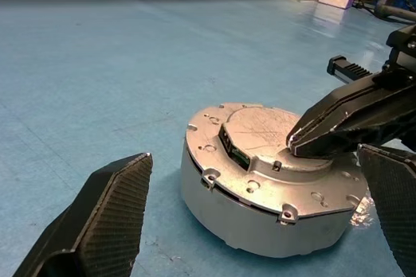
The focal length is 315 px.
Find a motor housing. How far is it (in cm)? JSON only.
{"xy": [261, 223], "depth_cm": 12.6}
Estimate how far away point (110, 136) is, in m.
0.207
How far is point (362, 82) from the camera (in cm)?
15.7
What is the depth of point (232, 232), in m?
0.134
